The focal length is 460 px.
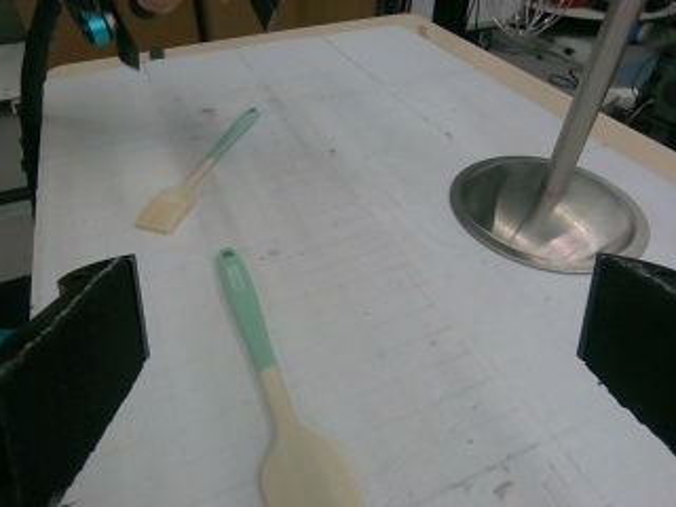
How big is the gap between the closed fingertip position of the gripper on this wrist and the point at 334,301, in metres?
0.187

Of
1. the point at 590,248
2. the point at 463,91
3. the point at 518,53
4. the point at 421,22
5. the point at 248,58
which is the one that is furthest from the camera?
the point at 518,53

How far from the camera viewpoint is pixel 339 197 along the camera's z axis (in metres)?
0.381

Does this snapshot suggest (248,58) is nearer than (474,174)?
No

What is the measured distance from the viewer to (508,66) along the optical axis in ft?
1.945

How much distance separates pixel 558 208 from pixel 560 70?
6.838ft

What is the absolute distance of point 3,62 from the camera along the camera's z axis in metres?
1.983

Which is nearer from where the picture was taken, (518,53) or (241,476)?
(241,476)

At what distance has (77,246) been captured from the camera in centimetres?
33.0

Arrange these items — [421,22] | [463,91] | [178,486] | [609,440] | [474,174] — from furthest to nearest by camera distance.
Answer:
[421,22]
[463,91]
[474,174]
[609,440]
[178,486]

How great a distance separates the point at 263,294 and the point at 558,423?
0.183 metres

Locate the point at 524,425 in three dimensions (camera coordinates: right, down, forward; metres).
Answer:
(0.095, 0.088, 0.240)

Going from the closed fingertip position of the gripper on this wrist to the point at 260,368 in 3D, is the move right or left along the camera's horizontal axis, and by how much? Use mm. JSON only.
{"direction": "left", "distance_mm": 47}

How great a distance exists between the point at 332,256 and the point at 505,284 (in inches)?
4.66

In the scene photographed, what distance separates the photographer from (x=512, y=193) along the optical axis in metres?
0.378

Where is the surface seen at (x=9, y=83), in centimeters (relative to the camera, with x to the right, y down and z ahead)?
(-137.2, -71.1, 182.7)

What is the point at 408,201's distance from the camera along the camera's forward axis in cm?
37.8

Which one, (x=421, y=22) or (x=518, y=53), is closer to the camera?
(x=421, y=22)

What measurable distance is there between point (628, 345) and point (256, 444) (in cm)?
18.9

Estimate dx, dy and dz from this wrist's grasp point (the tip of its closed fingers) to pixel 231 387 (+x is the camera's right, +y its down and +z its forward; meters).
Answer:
(-0.062, 0.068, 0.138)

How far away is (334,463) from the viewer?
22.3 cm

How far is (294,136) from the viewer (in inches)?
17.82

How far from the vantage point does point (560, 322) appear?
11.45 inches

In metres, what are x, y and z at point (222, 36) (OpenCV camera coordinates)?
(-0.453, -0.851, 1.771)

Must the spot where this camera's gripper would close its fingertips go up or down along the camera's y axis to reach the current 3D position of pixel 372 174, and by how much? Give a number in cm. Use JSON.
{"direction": "up", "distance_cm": 7.6}

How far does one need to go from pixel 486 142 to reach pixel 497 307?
211 mm

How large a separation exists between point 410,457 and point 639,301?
0.567 feet
